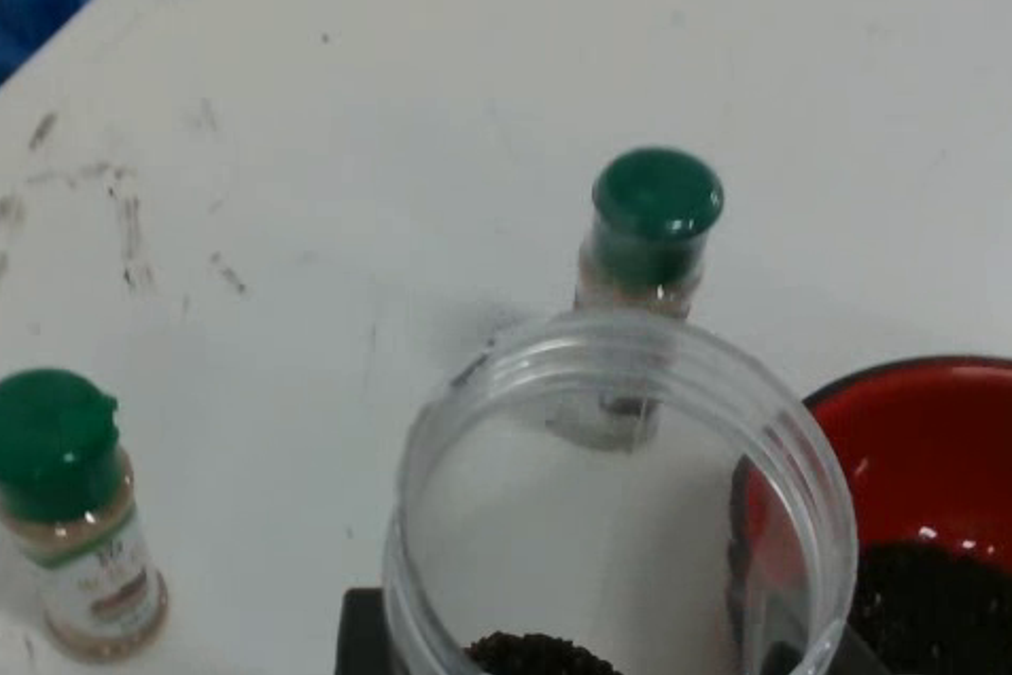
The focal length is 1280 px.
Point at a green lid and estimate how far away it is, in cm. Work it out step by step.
Pixel: (43, 429)
Opposite edges: (35, 370), (49, 520)
Span in the image = sqrt((49 - 35)^2 + (520 - 370)^2) = 151 px
Real span: about 3.9 cm
Depth = focal length * real span / span in the image = 1280 * 3.9 / 151 = 33.1 cm
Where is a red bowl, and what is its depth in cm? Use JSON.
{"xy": [943, 440], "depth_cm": 38.9}
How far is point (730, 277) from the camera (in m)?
0.485
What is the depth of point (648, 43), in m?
0.566
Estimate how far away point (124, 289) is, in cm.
48.3
